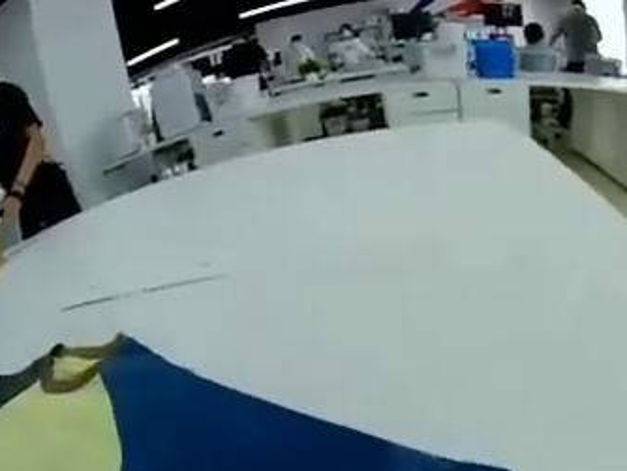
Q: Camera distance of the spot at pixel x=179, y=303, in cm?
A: Approx. 40.5 cm
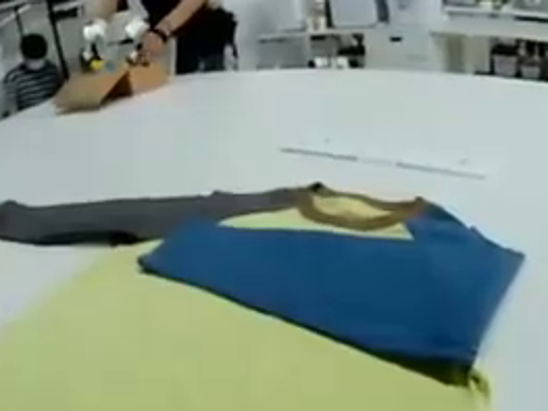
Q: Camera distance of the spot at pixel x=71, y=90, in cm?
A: Approx. 133.8 cm
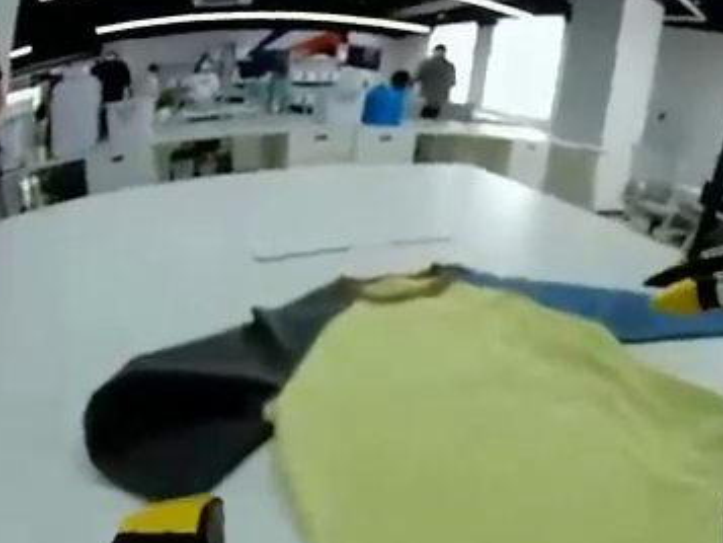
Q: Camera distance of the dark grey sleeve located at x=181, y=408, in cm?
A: Approx. 27.8 cm
